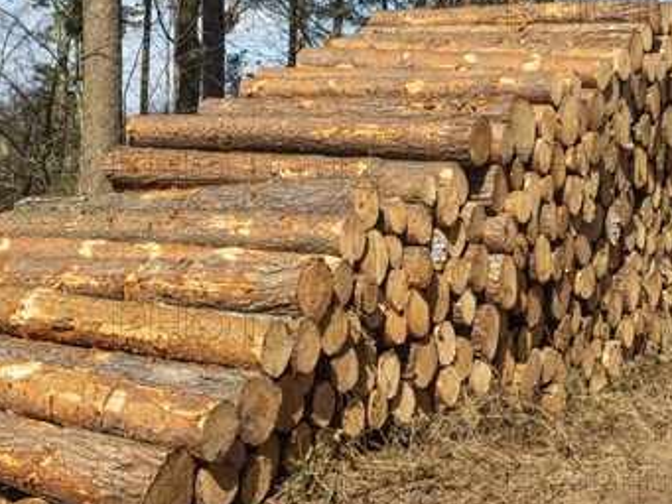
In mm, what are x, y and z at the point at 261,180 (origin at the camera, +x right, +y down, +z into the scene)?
(-495, -476, 7319)

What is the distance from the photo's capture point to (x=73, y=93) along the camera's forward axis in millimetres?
12380

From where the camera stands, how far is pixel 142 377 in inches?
211

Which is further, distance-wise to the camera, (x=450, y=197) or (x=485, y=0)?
(x=485, y=0)

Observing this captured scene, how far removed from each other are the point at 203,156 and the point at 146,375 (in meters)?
2.57

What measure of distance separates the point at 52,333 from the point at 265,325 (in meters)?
1.29

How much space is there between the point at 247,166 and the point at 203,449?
2.89 m

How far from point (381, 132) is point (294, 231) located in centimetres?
138

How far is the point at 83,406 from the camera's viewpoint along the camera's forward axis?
202 inches

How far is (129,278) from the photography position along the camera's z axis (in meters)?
5.95

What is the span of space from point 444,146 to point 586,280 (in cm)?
193

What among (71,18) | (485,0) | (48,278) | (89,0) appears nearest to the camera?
(48,278)

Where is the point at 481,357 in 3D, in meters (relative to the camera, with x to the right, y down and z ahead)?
(0.90, 0.65, 6.91)

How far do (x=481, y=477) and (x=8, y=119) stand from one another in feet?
29.5

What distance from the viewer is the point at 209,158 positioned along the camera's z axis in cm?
756

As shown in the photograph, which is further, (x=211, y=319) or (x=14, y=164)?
(x=14, y=164)

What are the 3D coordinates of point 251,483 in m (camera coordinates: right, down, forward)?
(-0.40, 1.10, 5.31)

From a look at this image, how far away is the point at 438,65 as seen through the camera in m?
8.49

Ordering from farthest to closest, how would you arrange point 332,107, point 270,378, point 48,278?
point 332,107
point 48,278
point 270,378

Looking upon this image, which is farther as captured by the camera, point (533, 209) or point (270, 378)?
point (533, 209)

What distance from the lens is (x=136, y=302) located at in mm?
5811

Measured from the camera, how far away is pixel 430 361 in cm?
645

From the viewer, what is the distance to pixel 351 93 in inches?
322
